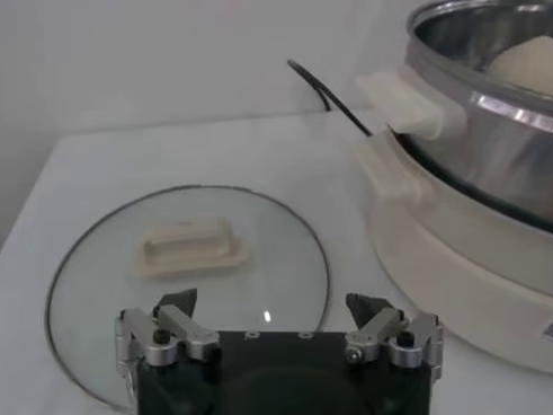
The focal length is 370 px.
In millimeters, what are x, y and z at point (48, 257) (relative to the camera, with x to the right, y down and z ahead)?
(-247, 54, 383)

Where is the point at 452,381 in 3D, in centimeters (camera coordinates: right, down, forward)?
(14.0, 13.9, 30.3)

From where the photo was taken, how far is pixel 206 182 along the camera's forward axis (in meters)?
0.483

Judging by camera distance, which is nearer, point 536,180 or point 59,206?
point 536,180

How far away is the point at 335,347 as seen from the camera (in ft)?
0.506

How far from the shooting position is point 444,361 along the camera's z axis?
315mm

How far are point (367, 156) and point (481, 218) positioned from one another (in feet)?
0.315

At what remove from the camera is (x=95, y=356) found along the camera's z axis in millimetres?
303

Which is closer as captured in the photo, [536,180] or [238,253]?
[536,180]

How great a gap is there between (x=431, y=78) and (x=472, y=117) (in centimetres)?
4.1

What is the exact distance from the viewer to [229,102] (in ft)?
1.945

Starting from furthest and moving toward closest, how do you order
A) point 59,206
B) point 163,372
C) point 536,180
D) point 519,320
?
point 59,206
point 519,320
point 536,180
point 163,372

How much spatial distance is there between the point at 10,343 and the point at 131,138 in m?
0.337

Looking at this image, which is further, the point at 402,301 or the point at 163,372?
the point at 402,301

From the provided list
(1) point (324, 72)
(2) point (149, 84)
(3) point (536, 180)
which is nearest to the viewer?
(3) point (536, 180)

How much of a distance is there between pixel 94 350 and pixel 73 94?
39.7cm

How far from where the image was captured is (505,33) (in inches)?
14.41

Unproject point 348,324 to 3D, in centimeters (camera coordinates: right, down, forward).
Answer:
(6.5, 10.6, 34.2)

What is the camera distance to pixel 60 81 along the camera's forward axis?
518mm

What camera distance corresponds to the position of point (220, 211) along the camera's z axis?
1.440 feet

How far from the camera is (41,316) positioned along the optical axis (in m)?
0.332

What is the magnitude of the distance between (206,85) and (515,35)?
393mm

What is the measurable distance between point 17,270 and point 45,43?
0.316m
